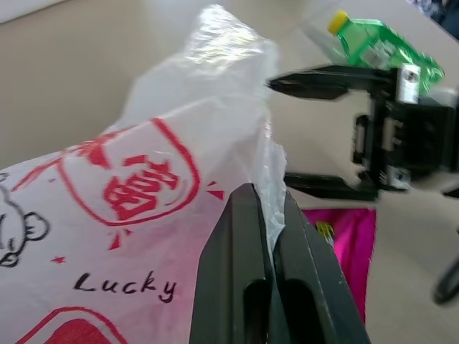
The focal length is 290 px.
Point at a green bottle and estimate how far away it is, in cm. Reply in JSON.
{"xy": [371, 46], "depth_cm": 34.2}
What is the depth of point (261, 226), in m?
0.069
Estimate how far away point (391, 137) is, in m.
0.181
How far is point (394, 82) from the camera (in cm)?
18.0
